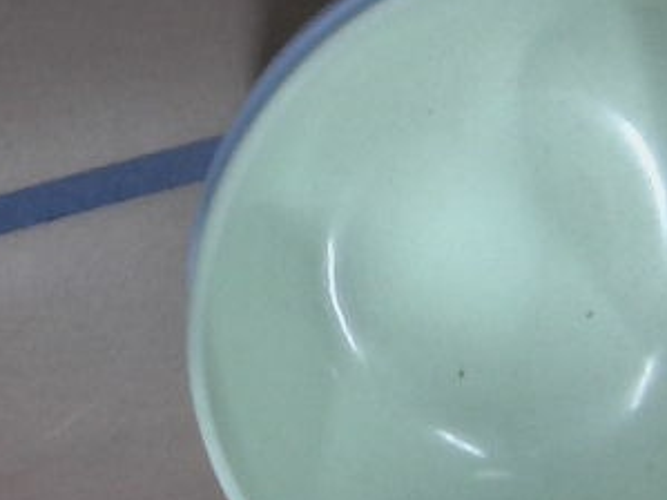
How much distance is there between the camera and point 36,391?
270 mm

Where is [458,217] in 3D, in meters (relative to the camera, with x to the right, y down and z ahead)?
(0.029, -0.008, 0.239)

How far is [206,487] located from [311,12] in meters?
0.14

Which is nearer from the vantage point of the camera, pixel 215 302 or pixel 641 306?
pixel 215 302

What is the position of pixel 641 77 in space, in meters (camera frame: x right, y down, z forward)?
(0.066, -0.037, 0.222)

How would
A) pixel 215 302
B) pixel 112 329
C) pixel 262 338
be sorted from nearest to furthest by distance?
pixel 215 302 < pixel 262 338 < pixel 112 329

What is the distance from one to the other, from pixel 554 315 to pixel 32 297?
12.8 centimetres

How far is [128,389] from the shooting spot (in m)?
0.27

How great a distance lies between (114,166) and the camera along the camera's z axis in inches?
9.52

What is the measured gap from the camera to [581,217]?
0.24 metres

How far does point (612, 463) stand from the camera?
0.23 meters

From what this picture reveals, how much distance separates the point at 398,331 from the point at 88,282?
7.8 cm

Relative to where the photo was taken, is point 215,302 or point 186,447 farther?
point 186,447

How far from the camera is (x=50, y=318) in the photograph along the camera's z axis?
0.26 meters

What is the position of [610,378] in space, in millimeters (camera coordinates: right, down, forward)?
(65, 30, 246)

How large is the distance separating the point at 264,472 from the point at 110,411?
84 mm

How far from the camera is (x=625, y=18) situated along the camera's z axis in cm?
21.0

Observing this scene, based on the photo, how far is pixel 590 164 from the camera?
0.23m

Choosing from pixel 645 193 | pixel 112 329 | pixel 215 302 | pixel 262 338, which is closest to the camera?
pixel 215 302

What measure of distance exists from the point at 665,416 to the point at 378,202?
0.08m

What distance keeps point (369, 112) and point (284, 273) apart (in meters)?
0.04

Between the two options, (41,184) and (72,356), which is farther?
(72,356)

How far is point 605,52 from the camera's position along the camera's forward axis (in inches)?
8.68
